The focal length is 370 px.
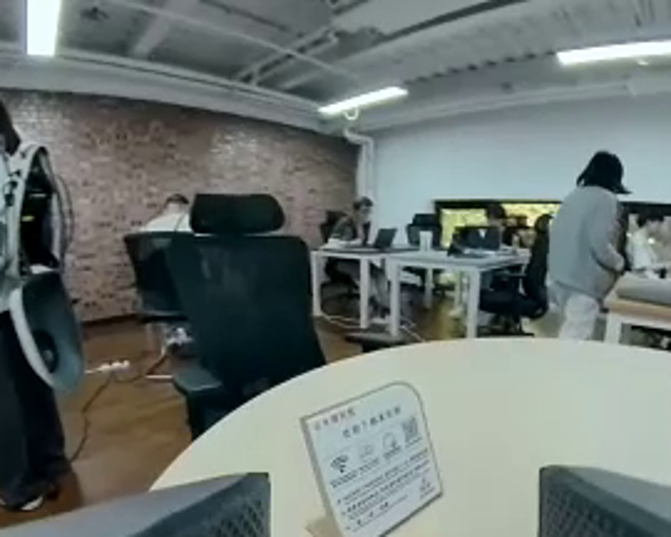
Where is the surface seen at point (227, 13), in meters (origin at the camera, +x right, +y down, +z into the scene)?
(-0.994, -2.195, 2.959)

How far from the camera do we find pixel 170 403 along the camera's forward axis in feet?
6.563

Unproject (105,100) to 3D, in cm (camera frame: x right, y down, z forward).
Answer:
(-229.5, -163.9, 339.3)

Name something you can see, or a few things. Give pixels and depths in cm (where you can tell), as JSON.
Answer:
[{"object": "card stand", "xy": [371, 473], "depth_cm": 25.8}, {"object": "backpack", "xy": [38, 215]}]

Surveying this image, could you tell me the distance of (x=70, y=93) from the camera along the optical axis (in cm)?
315.6

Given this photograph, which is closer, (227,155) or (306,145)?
(227,155)

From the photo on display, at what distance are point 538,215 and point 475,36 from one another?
6.721 feet

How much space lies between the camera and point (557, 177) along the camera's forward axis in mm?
3640

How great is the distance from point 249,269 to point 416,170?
4193 mm

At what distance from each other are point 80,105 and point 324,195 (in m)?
3.128

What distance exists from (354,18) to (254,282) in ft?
7.600

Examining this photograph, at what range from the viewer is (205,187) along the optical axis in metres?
4.186

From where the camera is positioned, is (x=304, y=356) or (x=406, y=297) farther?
(x=406, y=297)

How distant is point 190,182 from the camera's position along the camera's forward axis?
13.350 feet

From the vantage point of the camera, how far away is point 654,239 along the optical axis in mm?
2447

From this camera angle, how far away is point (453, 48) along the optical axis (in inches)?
135.80

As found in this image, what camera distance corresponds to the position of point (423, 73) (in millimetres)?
4184

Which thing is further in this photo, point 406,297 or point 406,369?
point 406,297
